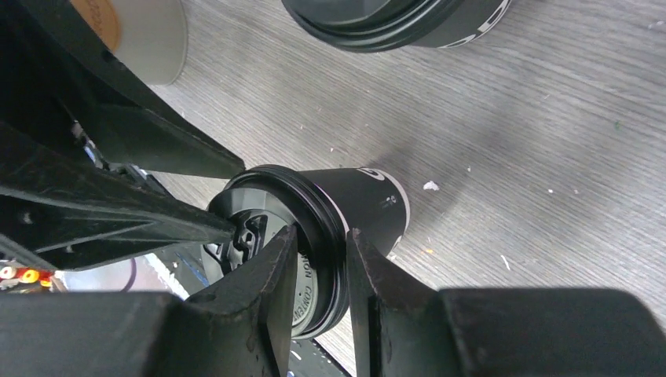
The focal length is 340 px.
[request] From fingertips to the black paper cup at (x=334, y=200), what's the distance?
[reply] ~1.7 centimeters
